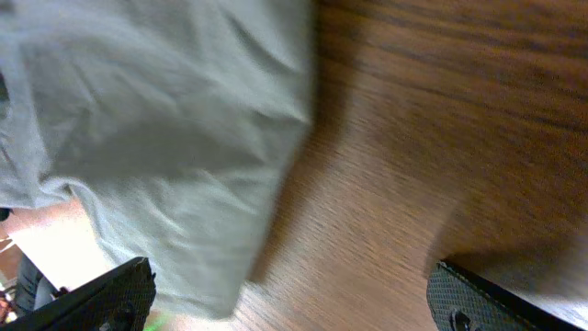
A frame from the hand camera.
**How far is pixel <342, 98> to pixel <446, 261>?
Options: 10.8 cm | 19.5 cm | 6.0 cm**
6.0 cm

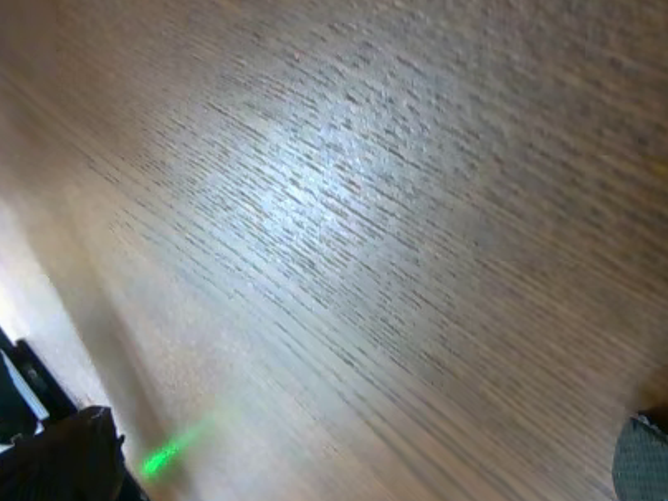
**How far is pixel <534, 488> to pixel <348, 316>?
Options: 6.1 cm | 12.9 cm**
6.1 cm

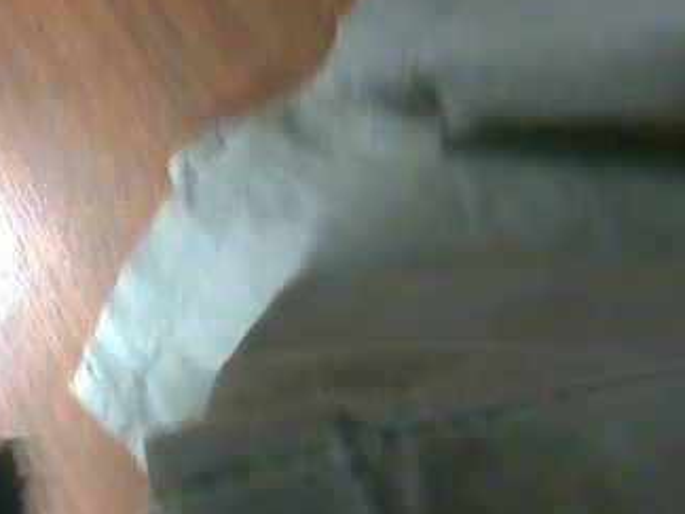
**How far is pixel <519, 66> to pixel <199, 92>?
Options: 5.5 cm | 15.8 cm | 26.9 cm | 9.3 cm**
9.3 cm

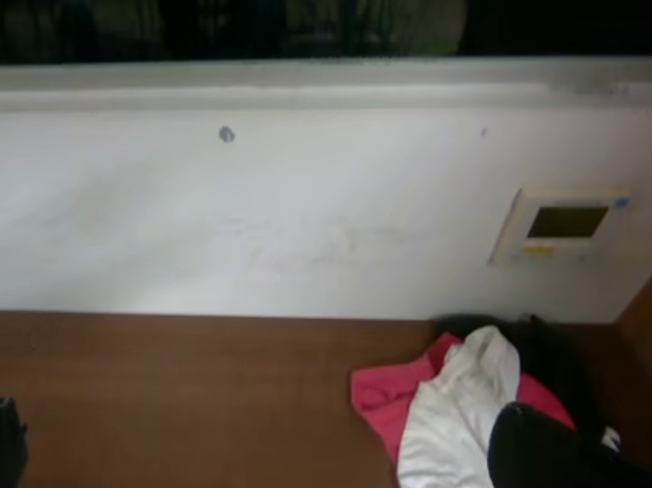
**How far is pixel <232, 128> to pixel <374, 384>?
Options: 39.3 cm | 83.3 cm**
39.3 cm

